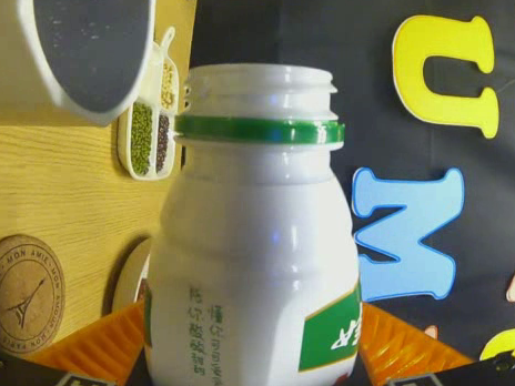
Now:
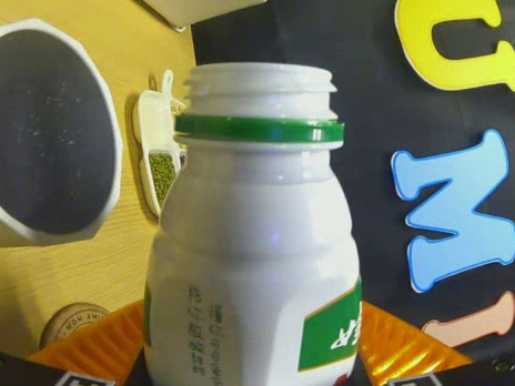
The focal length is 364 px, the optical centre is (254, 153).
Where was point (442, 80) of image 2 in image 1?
[421, 111]
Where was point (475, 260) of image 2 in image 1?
[410, 288]
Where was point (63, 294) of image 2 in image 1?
[13, 221]
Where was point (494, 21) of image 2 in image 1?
[486, 68]
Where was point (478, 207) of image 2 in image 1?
[425, 239]
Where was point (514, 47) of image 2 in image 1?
[498, 96]
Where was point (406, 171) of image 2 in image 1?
[366, 189]
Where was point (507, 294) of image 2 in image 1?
[432, 329]
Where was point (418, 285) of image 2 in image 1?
hidden
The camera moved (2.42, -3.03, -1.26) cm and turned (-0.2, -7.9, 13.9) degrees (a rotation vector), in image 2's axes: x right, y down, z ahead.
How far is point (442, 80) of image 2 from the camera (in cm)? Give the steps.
In image 1: (421, 111)
Lens distortion: too large to triangulate
Depth by eye ≈ 71.5 cm
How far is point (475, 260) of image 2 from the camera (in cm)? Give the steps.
In image 1: (410, 288)
Lens distortion: too large to triangulate
Depth by eye ≈ 69.6 cm
